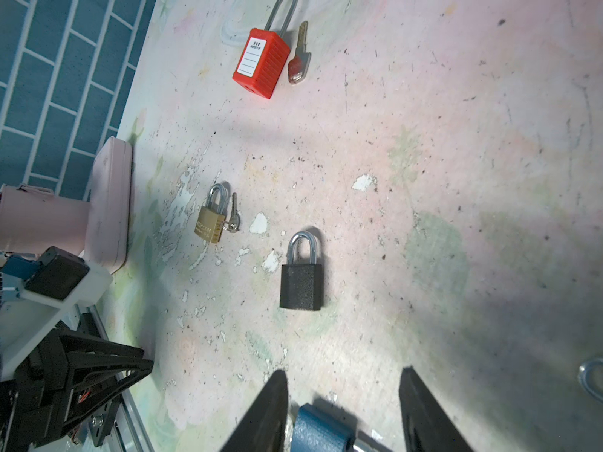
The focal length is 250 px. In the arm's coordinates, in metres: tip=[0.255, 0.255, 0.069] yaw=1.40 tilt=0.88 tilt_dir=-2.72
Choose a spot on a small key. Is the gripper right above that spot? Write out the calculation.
Small key: at (299, 63)
Spot straight below the gripper: (394, 355)
Offset right in the image ≈ -0.069 m
Offset up in the image ≈ 0.211 m
Image right, in the arm's axes = (cos(yaw), sin(yaw)) = (cos(1.40), sin(1.40)) = (0.170, 0.985)
Image up, in the arm's axes = (-sin(yaw), cos(yaw)) = (-0.985, 0.170)
Move = offset right × image right + offset up × image up = -0.069 × (0.170, 0.985) + 0.211 × (-0.985, 0.170) = (-0.220, -0.032) m
Goal = tip + move = (0.255, 0.255) + (-0.220, -0.032) = (0.035, 0.223) m
Distance to move = √((-0.220)² + (-0.032)²) = 0.222 m
Lined up (within 0.02 m)? 0.222 ≥ 0.02, so no
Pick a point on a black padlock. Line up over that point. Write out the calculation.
Black padlock: at (301, 277)
Spot straight below the gripper: (394, 355)
Offset right in the image ≈ -0.056 m
Offset up in the image ≈ 0.041 m
Image right, in the arm's axes = (cos(yaw), sin(yaw)) = (cos(1.40), sin(1.40)) = (0.170, 0.985)
Image up, in the arm's axes = (-sin(yaw), cos(yaw)) = (-0.985, 0.170)
Move = offset right × image right + offset up × image up = -0.056 × (0.170, 0.985) + 0.041 × (-0.985, 0.170) = (-0.050, -0.048) m
Goal = tip + move = (0.255, 0.255) + (-0.050, -0.048) = (0.205, 0.207) m
Distance to move = √((-0.050)² + (-0.048)²) = 0.069 m
Already lined up (within 0.02 m)? 0.069 ≥ 0.02, so no
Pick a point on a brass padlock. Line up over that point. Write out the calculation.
Brass padlock: at (211, 217)
Spot straight below the gripper: (394, 355)
Offset right in the image ≈ -0.173 m
Offset up in the image ≈ 0.100 m
Image right, in the arm's axes = (cos(yaw), sin(yaw)) = (cos(1.40), sin(1.40)) = (0.170, 0.985)
Image up, in the arm's axes = (-sin(yaw), cos(yaw)) = (-0.985, 0.170)
Move = offset right × image right + offset up × image up = -0.173 × (0.170, 0.985) + 0.100 × (-0.985, 0.170) = (-0.128, -0.153) m
Goal = tip + move = (0.255, 0.255) + (-0.128, -0.153) = (0.127, 0.102) m
Distance to move = √((-0.128)² + (-0.153)²) = 0.199 m
Already lined up (within 0.02 m)? 0.199 ≥ 0.02, so no
